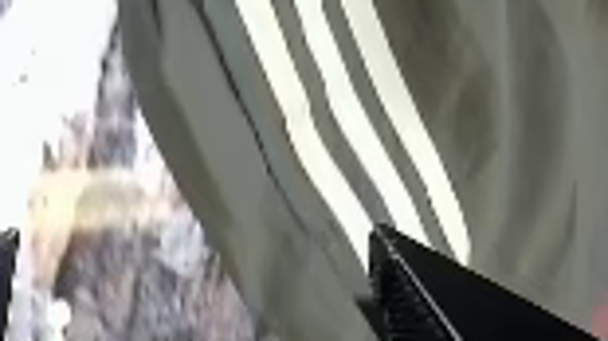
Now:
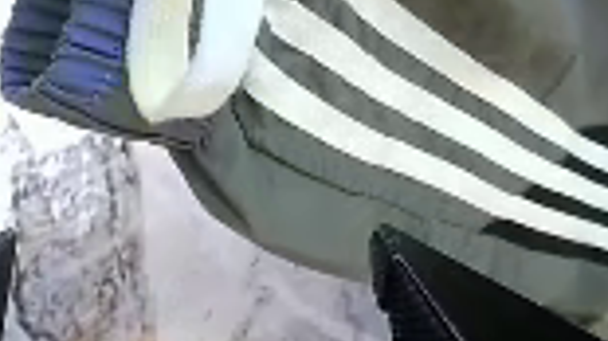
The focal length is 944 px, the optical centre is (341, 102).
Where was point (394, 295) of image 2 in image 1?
on the gripper
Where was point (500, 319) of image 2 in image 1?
on the gripper
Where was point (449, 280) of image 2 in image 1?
on the gripper
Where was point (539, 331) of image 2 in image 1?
on the gripper
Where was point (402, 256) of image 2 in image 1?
on the gripper
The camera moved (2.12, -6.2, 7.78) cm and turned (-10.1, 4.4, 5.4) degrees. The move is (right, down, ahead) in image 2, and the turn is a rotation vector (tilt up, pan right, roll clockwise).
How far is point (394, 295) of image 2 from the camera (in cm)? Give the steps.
Match in image 1: it moves with the camera, so can't triangulate
Depth ≈ 15.3 cm
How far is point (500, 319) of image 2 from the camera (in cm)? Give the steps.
Match in image 1: it moves with the camera, so can't triangulate
Depth ≈ 12.4 cm
